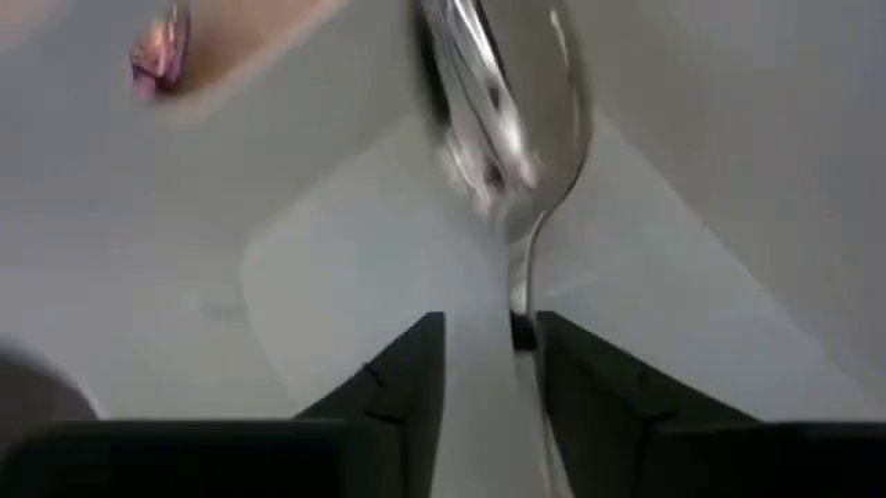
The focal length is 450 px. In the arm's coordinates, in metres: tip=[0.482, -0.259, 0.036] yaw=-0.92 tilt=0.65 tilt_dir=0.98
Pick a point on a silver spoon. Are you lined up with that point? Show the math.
Silver spoon: at (508, 91)
Going straight down, the gripper lands at: (498, 333)
Offset right in the picture ≈ 0.007 m
Offset up in the picture ≈ 0.057 m
Picture right, in the arm's axes = (cos(yaw), sin(yaw)) = (cos(-0.92), sin(-0.92)) = (0.606, -0.796)
Picture up, in the arm's axes = (-sin(yaw), cos(yaw)) = (0.796, 0.606)
Move = offset right × picture right + offset up × picture up = 0.007 × (0.606, -0.796) + 0.057 × (0.796, 0.606) = (0.050, 0.029) m
New position = tip + move = (0.482, -0.259) + (0.050, 0.029) = (0.532, -0.230) m
Distance to move = √(0.050² + 0.029²) = 0.058 m
Lined up (within 0.02 m)? 0.058 ≥ 0.02, so no
